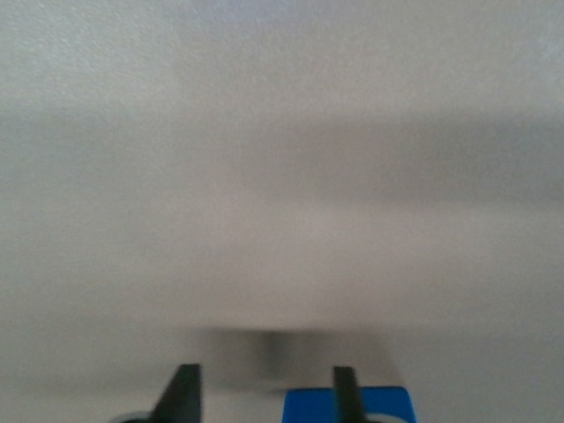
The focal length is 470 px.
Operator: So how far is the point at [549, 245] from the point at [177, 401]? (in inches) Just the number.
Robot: 5.4
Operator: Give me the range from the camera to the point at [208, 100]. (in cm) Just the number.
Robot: 16.4
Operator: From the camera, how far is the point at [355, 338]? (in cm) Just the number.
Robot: 18.2
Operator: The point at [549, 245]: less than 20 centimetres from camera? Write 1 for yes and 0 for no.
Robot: 1
